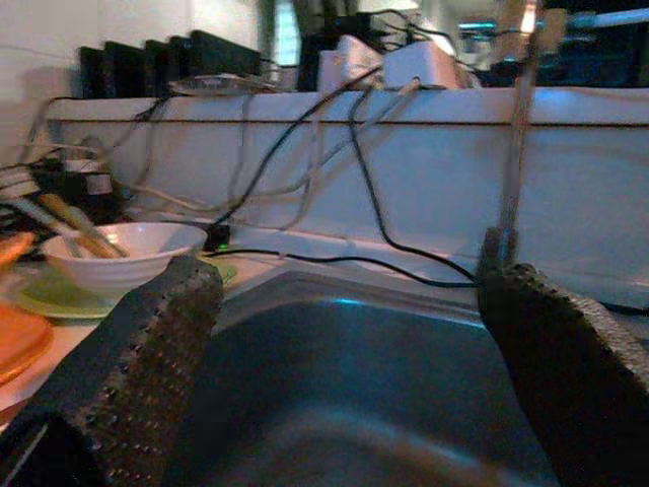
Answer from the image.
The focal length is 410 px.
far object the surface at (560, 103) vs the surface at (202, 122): The surface at (202, 122).
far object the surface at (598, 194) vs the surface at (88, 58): The surface at (88, 58).
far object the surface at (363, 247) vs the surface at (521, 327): The surface at (363, 247).
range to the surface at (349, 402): 0.473m.
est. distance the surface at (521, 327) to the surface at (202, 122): 0.628m.
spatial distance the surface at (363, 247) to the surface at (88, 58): 0.673m.
